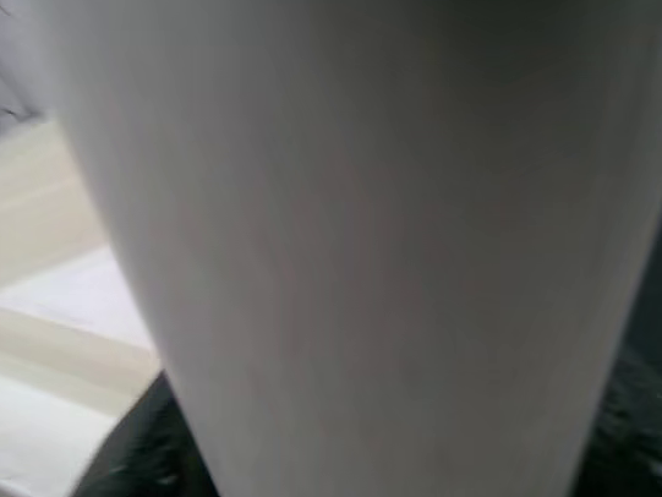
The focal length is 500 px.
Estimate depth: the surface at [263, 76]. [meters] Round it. Looks like 0.04 meters.
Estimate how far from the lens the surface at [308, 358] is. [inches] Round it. 2 inches or so.
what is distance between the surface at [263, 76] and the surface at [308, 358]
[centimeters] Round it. Around 3 centimeters.
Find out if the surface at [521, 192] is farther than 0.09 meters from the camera no
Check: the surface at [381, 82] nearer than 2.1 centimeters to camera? no
